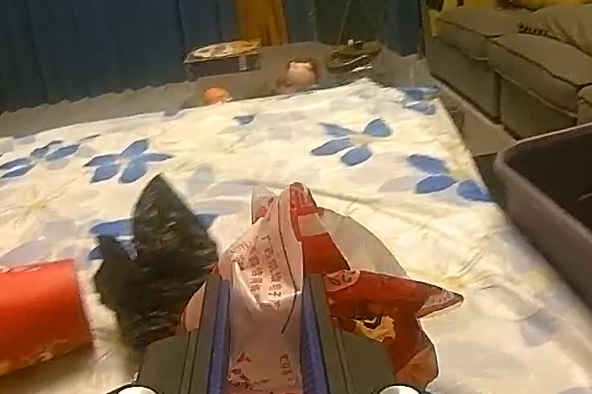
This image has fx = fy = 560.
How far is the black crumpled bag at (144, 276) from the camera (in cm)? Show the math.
Actual size ≈ 7.4 cm
Endpoints: (111, 312), (199, 218)
Apparent size = √((199 − 111)² + (312 − 218)²) = 129 px
Depth = focal length × actual size ÷ apparent size = 560 × 7.4 ÷ 129 = 32.1 cm
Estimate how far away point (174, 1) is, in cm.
319.9
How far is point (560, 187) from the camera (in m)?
0.397
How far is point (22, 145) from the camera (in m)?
0.676
